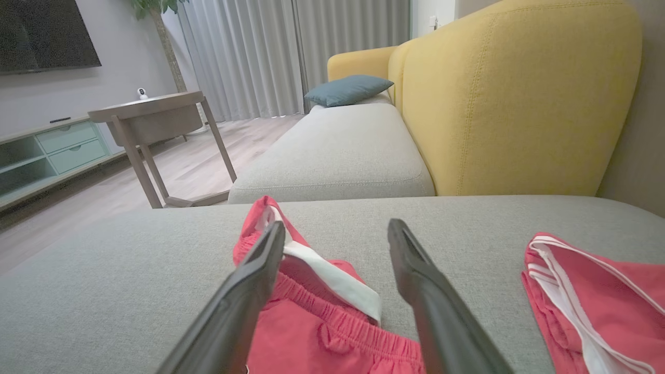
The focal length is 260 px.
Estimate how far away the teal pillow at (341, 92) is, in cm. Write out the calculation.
Physical size ≈ 51.2 cm
Opposite edges: (312, 101), (386, 79)
Apparent size = sqrt((386 - 312)^2 + (101 - 79)^2) = 77 px
Distance from the camera = focal length * physical size / apparent size = 260 * 51.2 / 77 = 172.9 cm
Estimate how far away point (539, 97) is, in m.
0.435
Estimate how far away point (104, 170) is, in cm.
233.5
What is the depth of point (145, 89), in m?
2.850
